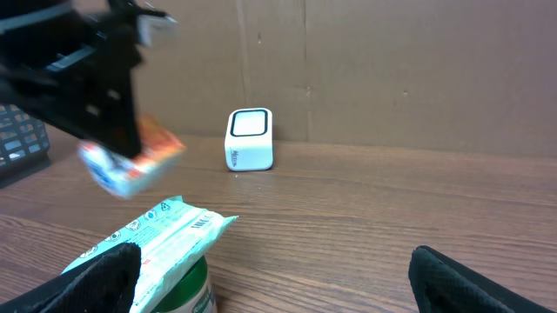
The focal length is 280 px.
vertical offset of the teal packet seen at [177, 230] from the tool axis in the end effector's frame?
8 centimeters down
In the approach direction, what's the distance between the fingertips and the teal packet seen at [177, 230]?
11 centimeters
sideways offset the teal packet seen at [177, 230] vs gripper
8 centimeters left
